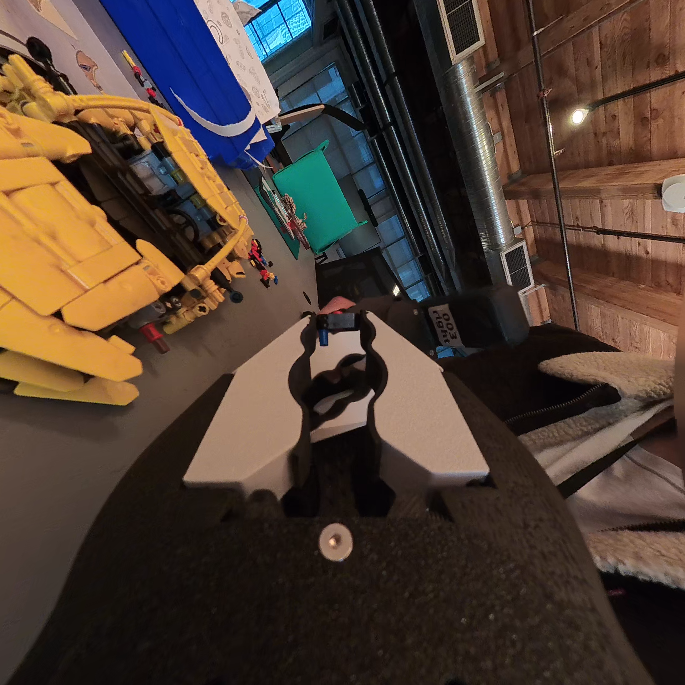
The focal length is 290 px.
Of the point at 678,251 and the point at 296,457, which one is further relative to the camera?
the point at 678,251

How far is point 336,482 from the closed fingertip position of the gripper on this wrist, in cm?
16.5

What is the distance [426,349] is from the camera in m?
0.26

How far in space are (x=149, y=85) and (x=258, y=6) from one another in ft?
22.75

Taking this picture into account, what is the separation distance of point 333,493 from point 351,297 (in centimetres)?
126.7

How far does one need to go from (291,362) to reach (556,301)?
17.588ft

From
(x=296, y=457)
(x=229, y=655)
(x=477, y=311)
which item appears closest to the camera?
(x=229, y=655)

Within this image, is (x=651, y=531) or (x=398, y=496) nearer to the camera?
(x=398, y=496)

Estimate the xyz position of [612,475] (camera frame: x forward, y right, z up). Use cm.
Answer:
(28.9, 27.2, -13.4)

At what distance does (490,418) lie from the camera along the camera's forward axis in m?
0.08

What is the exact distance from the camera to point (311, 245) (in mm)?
1432

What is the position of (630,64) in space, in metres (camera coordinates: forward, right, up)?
(2.212, 2.215, 2.138)

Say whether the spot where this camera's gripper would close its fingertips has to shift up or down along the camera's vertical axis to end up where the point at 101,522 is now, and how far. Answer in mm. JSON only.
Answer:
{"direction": "down", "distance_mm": 49}

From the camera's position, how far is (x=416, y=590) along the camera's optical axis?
0.04 meters

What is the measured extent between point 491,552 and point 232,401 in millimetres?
69

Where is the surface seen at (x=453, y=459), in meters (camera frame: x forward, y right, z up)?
(0.068, 0.026, -0.028)

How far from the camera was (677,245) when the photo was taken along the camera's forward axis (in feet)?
8.27

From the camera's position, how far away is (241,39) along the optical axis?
19.43 inches

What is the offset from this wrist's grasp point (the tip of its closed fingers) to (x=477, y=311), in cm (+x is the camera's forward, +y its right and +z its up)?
(5.2, 9.6, 0.8)

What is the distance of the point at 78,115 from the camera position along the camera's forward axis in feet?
0.43

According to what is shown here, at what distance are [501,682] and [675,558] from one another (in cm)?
30.2

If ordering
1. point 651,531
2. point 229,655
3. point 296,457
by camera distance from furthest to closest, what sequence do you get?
1. point 651,531
2. point 296,457
3. point 229,655

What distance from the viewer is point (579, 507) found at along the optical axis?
280 millimetres

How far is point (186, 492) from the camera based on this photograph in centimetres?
6.1

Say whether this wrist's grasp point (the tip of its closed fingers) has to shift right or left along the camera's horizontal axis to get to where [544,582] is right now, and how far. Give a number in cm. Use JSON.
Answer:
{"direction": "right", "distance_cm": 3.4}

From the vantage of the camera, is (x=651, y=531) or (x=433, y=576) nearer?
(x=433, y=576)
